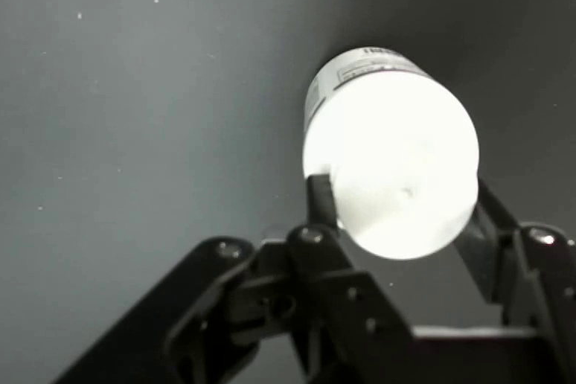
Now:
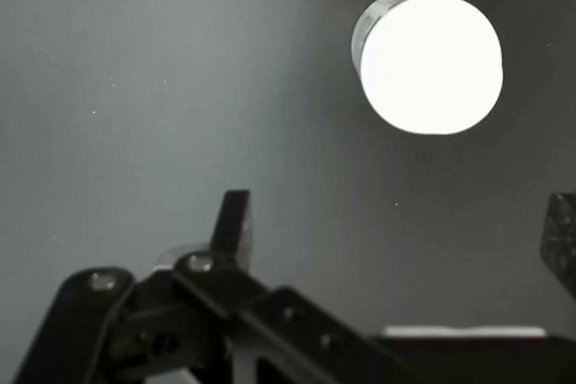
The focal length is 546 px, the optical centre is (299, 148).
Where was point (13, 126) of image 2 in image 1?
out of view
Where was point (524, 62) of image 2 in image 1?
[527, 124]
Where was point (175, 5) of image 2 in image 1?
[124, 86]
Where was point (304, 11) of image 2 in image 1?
[273, 84]
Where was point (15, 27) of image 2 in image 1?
out of view
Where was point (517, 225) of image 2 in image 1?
hidden
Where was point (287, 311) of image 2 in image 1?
on the gripper
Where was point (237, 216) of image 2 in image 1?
on the gripper
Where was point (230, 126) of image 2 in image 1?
[199, 213]
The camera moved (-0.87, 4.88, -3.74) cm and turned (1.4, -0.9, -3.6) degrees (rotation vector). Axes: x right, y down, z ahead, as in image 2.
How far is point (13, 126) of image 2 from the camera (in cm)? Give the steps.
Match in image 1: out of view, so can't triangulate
Estimated depth ≈ 31.4 cm
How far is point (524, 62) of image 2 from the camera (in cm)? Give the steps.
Match in image 1: (527, 124)
Lens distortion: small
With the camera's turn undone = (527, 124) rotated by (-1.4, 0.9, 3.6) degrees = (538, 152)
Disparity in y = 152 - 62 = 90 px
Pixels from centre = 152 - 148 = 4 px
Depth = (focal length · move down - pixels from centre · move ahead) / disparity = (546 · 4.88 - 4 · (-3.74)) / 90 = (2664.48 - (-14.96)) / 90 = 2679.44 / 90 = 29.8 cm
